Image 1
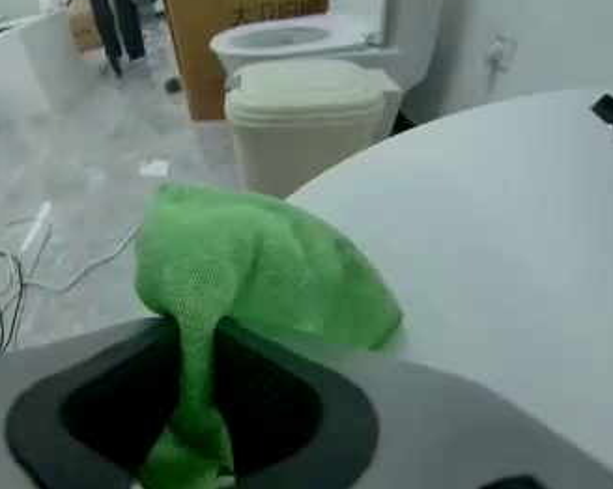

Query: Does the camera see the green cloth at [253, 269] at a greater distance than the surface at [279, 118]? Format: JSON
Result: {"answer": false}
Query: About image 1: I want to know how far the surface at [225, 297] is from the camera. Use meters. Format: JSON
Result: {"answer_m": 0.106}
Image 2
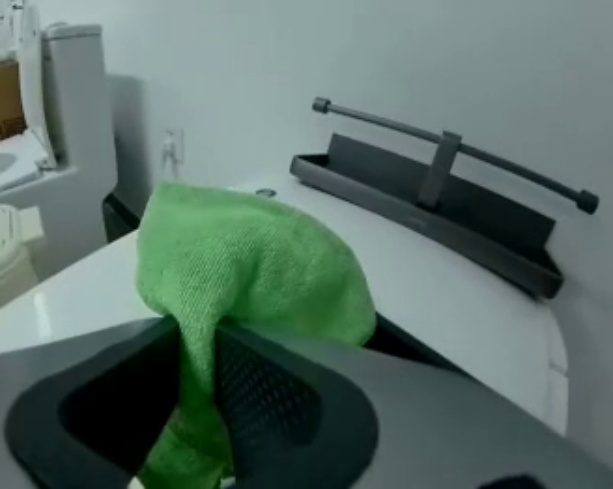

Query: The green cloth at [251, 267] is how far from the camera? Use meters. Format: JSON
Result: {"answer_m": 0.112}
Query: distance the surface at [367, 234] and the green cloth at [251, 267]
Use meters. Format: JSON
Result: {"answer_m": 0.168}
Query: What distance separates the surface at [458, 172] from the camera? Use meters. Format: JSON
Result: {"answer_m": 0.321}
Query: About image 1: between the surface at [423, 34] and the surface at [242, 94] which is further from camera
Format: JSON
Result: {"answer": "surface at [423, 34]"}
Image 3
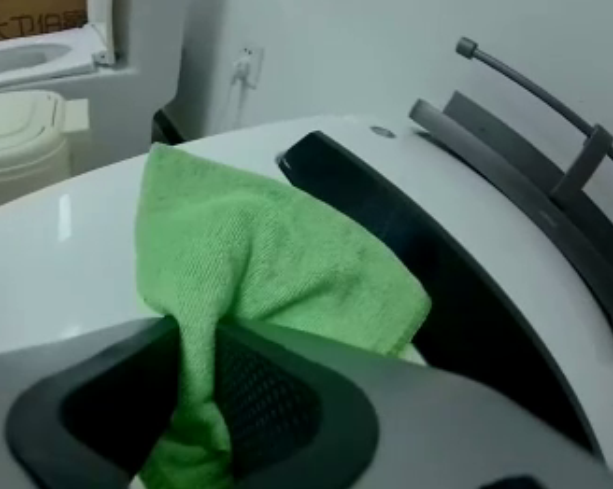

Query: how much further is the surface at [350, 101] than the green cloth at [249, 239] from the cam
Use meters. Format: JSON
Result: {"answer_m": 0.259}
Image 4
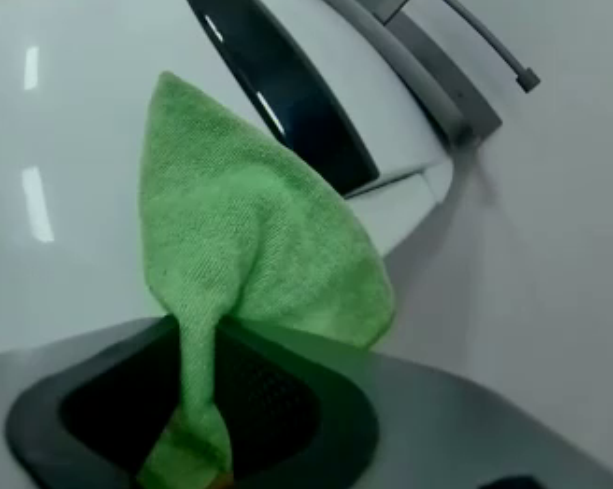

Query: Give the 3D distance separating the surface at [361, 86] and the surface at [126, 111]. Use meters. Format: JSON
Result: {"answer_m": 0.163}
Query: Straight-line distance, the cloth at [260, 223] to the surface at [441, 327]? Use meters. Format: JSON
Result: {"answer_m": 0.350}
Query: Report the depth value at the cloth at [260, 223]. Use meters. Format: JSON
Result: {"answer_m": 0.113}
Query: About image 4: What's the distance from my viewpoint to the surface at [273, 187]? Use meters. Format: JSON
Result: {"answer_m": 0.115}
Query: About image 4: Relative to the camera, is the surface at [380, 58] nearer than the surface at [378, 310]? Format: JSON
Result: {"answer": false}
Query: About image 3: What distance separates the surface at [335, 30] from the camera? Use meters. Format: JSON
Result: {"answer_m": 0.337}
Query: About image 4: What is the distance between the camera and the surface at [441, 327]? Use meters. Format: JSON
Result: {"answer_m": 0.380}
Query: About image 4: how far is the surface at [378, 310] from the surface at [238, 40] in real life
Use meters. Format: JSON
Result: {"answer_m": 0.188}
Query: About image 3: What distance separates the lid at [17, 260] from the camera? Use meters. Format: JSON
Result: {"answer_m": 0.101}
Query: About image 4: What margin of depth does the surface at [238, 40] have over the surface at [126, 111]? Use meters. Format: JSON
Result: {"answer_m": 0.046}
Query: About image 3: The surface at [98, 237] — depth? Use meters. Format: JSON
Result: {"answer_m": 0.125}
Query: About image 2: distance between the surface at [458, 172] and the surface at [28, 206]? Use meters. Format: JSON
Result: {"answer_m": 0.774}
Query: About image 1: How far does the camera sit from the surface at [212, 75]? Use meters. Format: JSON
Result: {"answer_m": 0.929}
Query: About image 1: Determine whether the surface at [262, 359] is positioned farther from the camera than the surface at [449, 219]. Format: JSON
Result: {"answer": false}
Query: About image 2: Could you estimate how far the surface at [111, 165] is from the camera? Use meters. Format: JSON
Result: {"answer_m": 0.561}
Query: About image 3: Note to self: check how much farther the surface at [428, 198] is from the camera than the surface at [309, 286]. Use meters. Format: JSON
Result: {"answer_m": 0.064}
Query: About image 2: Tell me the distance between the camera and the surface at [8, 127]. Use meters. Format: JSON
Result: {"answer_m": 0.518}
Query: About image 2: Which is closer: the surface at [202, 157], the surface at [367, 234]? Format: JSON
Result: {"answer": "surface at [367, 234]"}
